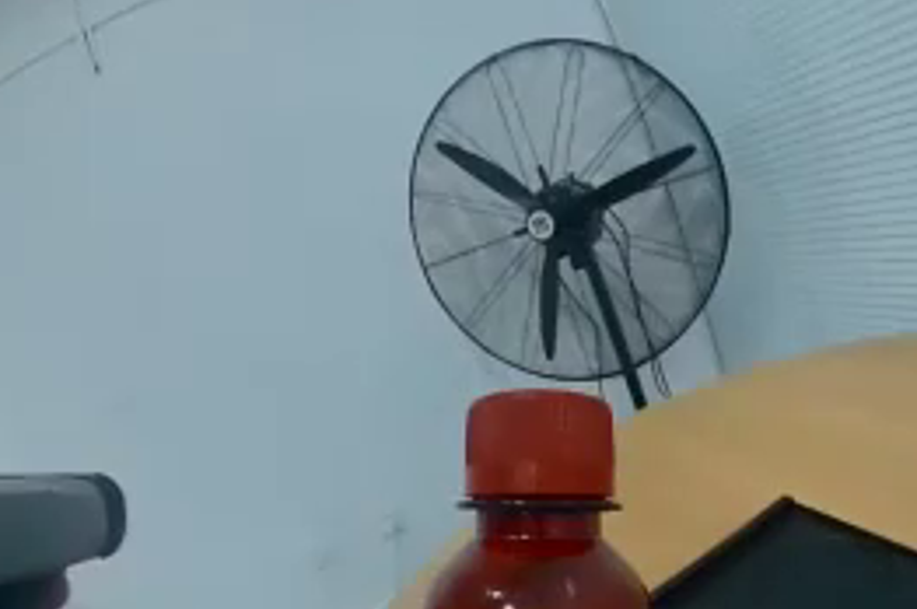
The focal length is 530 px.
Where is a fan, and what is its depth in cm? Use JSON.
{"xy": [572, 197], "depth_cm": 113.7}
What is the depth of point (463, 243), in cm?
126.1
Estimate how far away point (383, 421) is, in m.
1.510
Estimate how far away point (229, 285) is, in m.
1.339
